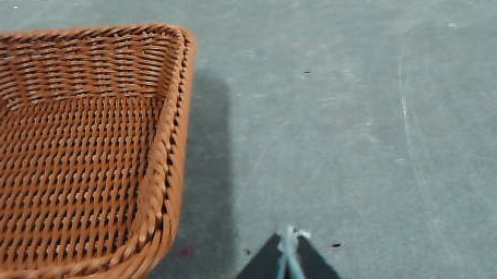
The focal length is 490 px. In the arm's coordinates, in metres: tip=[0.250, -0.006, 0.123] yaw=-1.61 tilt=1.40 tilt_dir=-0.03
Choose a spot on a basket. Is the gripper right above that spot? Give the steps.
Basket: at (61, 132)
Spot straight below the gripper: below the picture
Offset right in the picture ≈ -0.174 m
Offset up in the picture ≈ 0.224 m
Picture right, in the arm's axes = (cos(yaw), sin(yaw)) = (cos(-1.61), sin(-1.61)) = (-0.039, -0.999)
Picture up, in the arm's axes = (-sin(yaw), cos(yaw)) = (0.999, -0.039)
Move = offset right × picture right + offset up × picture up = -0.174 × (-0.039, -0.999) + 0.224 × (0.999, -0.039) = (0.231, 0.165) m
Goal = tip + move = (0.250, -0.006) + (0.231, 0.165) = (0.481, 0.159) m
Distance to move = √(0.231² + 0.165²) = 0.284 m
Lined up (within 0.02 m)? 0.284 ≥ 0.02, so no
